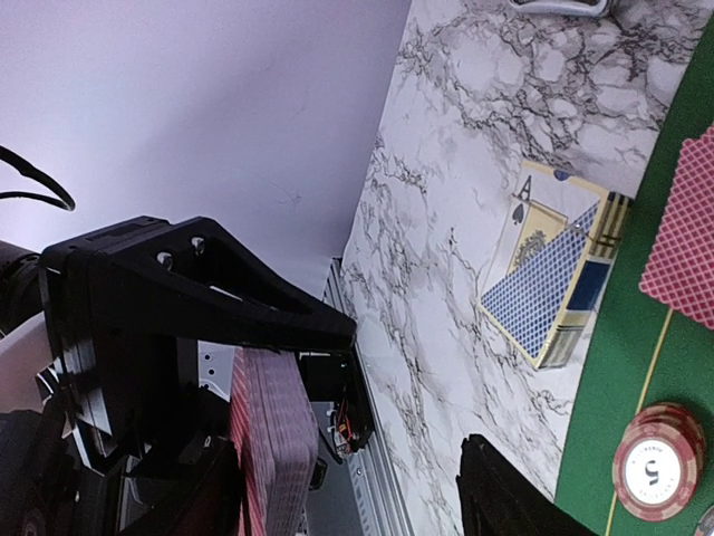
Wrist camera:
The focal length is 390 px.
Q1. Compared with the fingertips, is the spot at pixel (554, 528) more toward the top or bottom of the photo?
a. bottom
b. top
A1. a

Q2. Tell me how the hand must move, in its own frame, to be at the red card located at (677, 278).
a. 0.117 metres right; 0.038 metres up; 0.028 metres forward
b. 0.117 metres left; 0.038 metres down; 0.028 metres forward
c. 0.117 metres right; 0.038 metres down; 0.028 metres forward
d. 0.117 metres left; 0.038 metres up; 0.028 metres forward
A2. a

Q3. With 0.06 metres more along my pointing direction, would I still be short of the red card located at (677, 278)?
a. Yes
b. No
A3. b

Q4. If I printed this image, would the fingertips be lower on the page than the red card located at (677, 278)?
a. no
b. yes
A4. b

